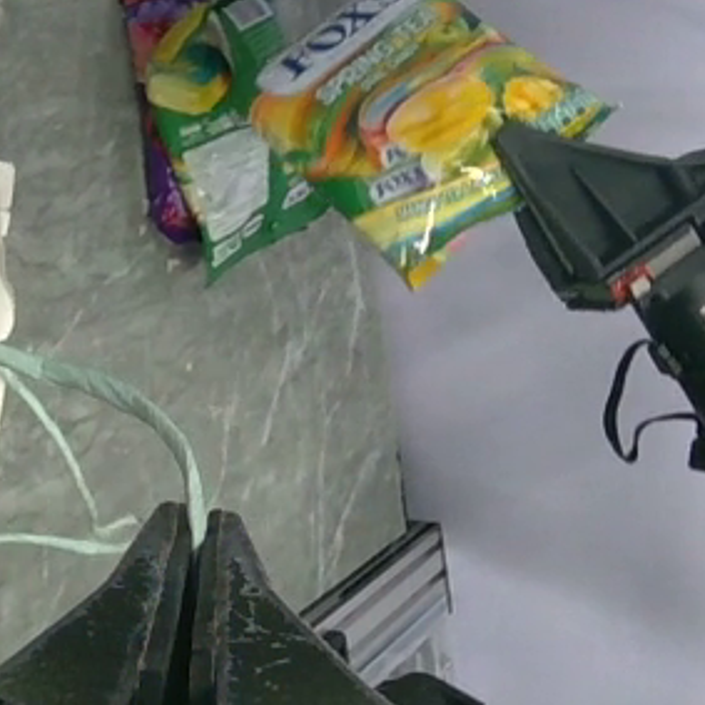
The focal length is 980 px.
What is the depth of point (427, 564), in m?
0.912
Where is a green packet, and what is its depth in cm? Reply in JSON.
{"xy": [250, 200], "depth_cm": 61.5}
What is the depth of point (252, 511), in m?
0.703
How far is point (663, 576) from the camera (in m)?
0.819
